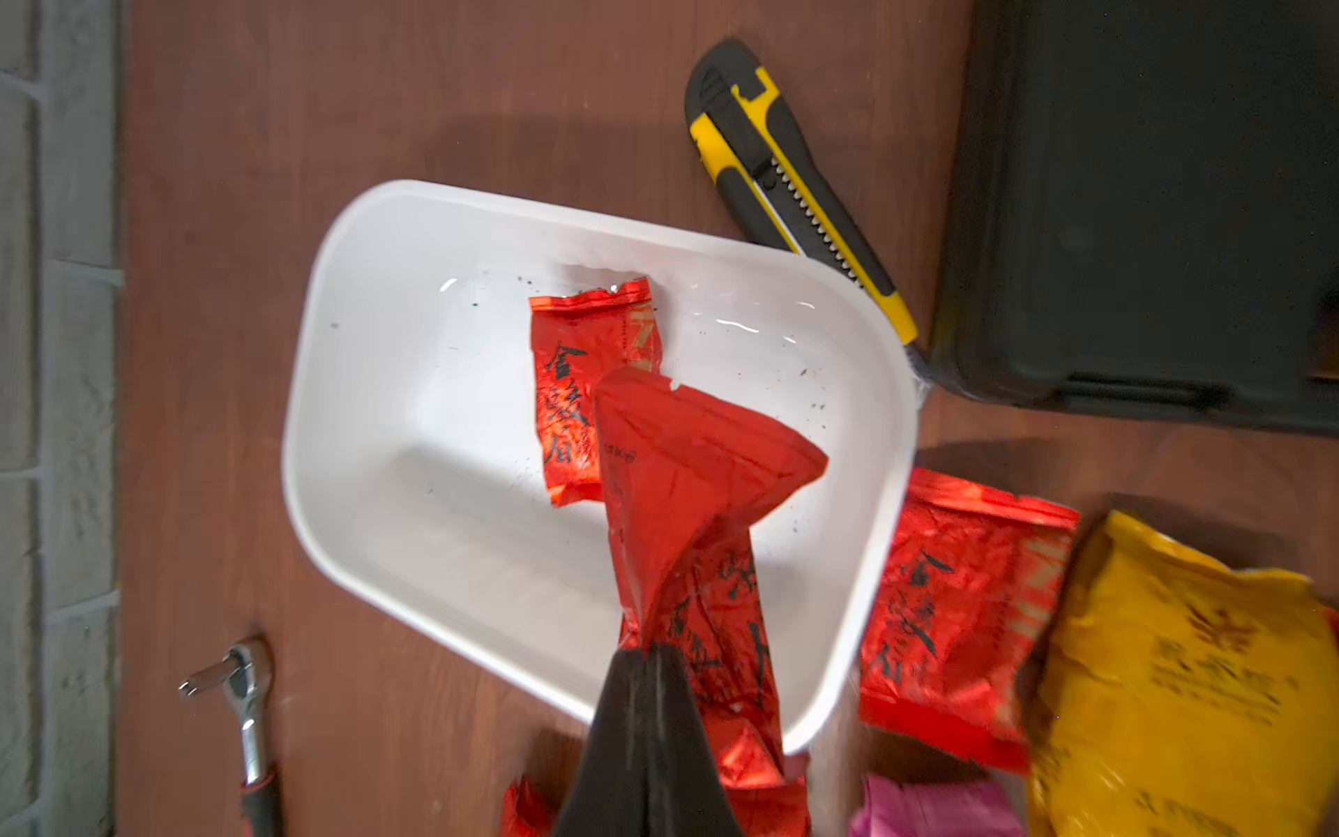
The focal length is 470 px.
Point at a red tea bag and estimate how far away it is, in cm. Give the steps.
Pixel: (978, 556)
Opposite edges: (934, 746), (1002, 491)
Size in the image = sqrt((1002 - 934)^2 + (746 - 491)^2) = 264 px
Physical size ≈ 9.1 cm
Distance = focal length * physical size / size in the image = 470 * 9.1 / 264 = 16.2 cm
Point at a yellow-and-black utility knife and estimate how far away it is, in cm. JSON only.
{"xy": [788, 210], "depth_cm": 19.4}
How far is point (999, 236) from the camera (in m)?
0.133
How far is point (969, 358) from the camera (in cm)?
14.4
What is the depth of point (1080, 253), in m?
0.124
